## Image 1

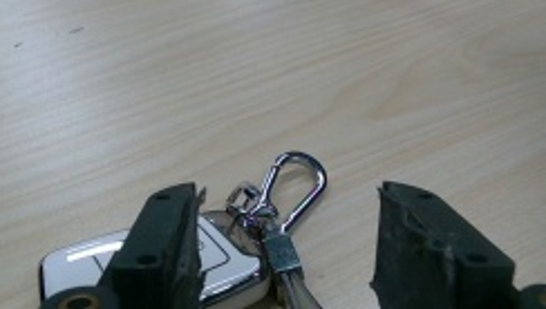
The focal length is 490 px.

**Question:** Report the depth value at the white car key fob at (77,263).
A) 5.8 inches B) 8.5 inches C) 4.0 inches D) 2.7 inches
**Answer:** A

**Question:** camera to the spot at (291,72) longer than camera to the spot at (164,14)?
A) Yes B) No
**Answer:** B

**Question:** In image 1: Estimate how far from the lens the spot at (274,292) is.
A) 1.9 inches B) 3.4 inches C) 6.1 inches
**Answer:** C

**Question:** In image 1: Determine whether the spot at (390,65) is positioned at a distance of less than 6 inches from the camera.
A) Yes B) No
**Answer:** B

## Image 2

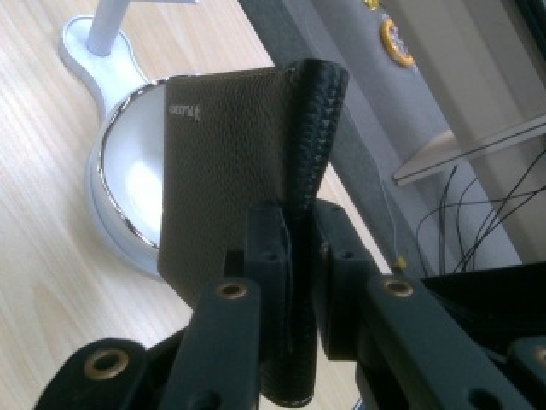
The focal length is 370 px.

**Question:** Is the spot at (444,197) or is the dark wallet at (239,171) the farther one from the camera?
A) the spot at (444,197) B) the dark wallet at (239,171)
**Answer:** A

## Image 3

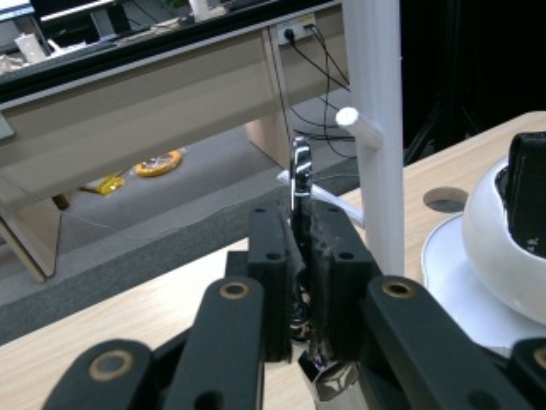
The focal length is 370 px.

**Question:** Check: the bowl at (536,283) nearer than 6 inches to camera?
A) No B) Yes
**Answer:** A

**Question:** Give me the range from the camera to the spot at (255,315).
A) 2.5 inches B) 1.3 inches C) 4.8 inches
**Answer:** A

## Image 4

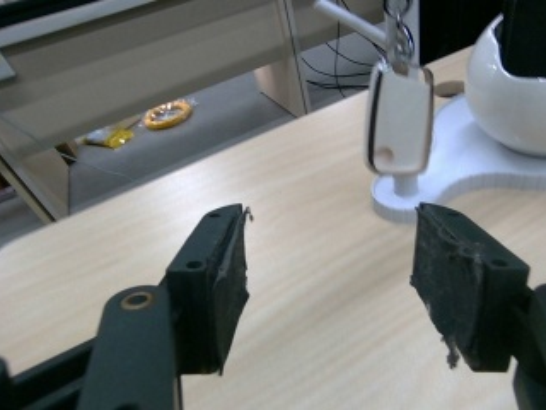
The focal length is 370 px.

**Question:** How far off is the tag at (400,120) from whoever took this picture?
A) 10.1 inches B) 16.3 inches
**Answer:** A

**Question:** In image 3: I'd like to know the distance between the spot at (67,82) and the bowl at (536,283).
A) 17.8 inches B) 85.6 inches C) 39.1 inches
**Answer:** C

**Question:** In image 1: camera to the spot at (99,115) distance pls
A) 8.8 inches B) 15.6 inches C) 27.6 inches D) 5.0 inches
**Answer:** A

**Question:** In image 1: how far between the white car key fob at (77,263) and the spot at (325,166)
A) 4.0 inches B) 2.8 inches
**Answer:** A

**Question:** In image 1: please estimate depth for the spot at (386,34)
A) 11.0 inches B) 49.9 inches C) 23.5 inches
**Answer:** A

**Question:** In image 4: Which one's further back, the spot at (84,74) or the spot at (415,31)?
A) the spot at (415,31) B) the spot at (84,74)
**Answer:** B

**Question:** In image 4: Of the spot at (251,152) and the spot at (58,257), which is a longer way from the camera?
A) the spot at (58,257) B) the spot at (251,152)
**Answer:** B

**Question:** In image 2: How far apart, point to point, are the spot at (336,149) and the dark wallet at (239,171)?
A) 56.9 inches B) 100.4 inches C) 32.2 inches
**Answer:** A

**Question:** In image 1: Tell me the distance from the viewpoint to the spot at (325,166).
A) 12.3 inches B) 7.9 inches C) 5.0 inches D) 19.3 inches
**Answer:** B

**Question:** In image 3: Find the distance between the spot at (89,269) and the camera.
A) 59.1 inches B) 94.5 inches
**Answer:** A

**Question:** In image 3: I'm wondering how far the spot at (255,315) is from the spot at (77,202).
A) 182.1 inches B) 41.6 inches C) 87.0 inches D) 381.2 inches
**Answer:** C

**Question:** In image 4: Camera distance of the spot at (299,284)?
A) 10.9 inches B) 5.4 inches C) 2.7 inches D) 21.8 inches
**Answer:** A

